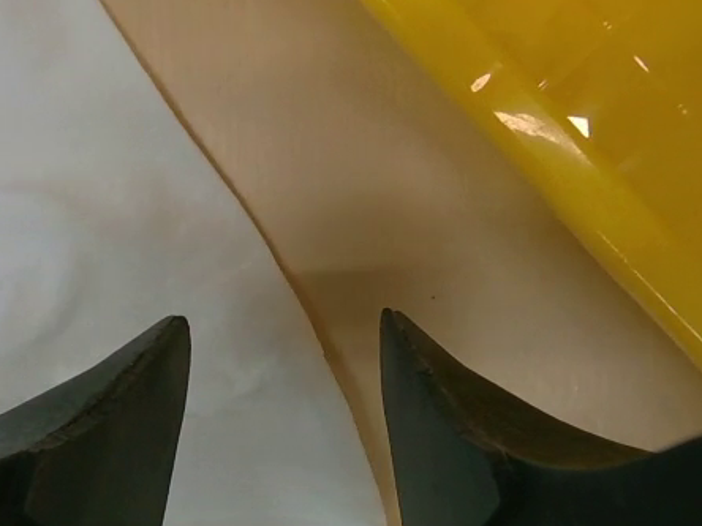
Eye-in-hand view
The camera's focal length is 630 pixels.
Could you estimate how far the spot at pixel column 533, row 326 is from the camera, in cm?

18.4 cm, roughly.

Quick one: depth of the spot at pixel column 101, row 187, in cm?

Looks like 18.0 cm.

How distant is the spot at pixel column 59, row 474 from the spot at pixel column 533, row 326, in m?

Close to 0.143 m.

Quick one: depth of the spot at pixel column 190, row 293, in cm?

Roughly 18.5 cm.

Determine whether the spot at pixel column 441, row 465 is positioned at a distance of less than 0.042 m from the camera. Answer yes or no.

no

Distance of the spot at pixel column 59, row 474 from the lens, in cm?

Around 6.8 cm.

